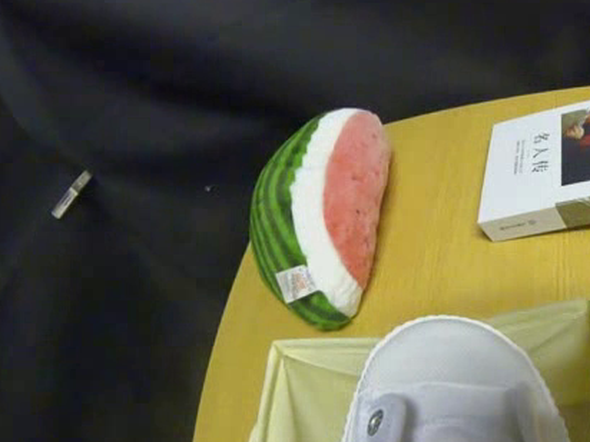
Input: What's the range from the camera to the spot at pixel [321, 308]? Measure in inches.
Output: Its depth is about 19.2 inches.
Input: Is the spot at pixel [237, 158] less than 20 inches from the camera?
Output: No.
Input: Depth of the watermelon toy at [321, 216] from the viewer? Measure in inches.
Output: The camera is 19.2 inches from the watermelon toy at [321, 216].
